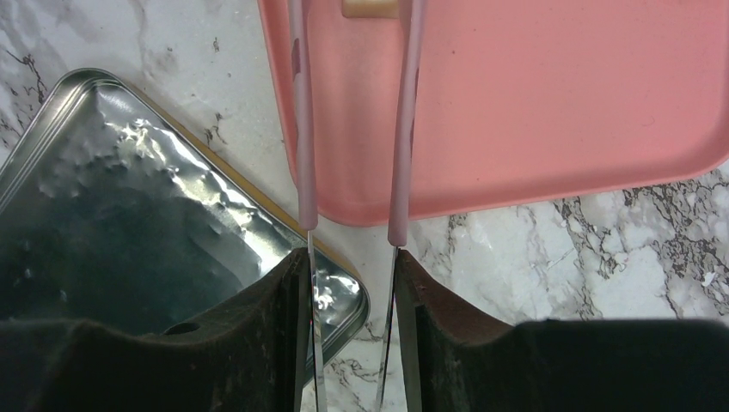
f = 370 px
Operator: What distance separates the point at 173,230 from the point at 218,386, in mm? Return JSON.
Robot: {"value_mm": 158}
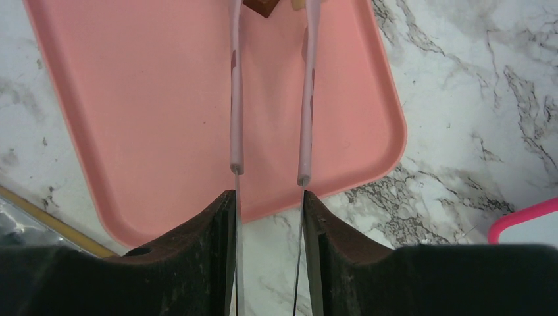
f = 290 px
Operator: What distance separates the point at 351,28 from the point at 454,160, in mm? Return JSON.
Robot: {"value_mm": 128}
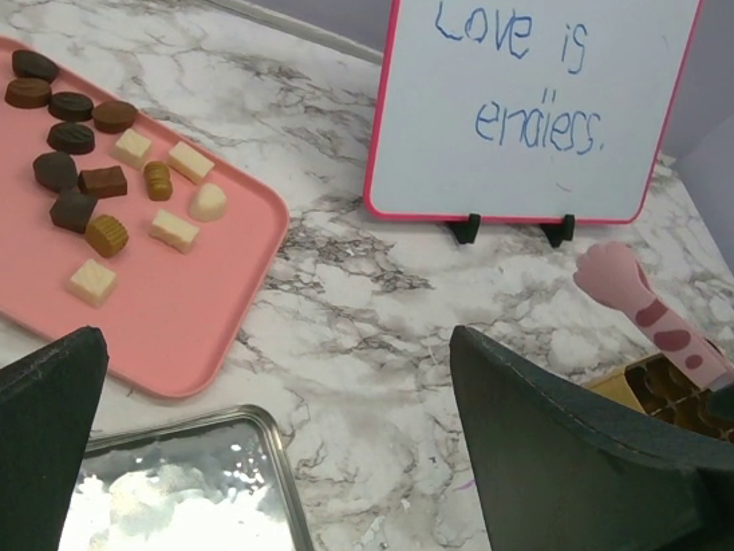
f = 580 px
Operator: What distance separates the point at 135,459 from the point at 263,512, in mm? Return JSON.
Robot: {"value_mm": 90}
